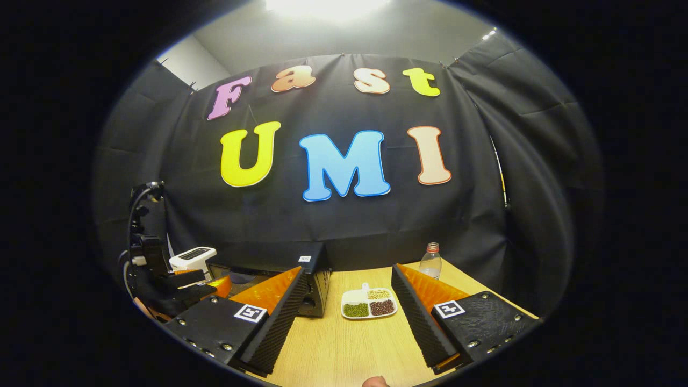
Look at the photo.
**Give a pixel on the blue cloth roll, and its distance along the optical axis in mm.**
I can't spot any blue cloth roll.

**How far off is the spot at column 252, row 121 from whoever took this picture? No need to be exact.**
669 millimeters

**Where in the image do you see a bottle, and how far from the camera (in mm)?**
column 430, row 260, 370 millimeters

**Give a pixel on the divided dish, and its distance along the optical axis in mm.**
column 368, row 304, 408 millimeters

